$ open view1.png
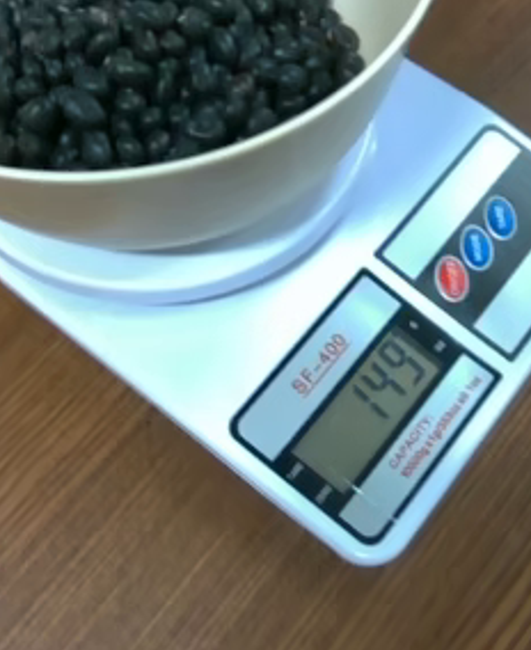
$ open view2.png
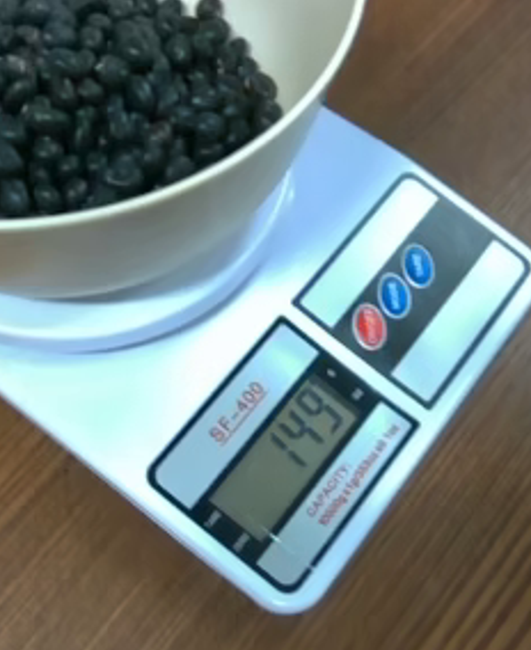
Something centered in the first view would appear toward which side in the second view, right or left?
Left
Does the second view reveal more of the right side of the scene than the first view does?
Yes
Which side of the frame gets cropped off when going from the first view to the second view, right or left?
Left
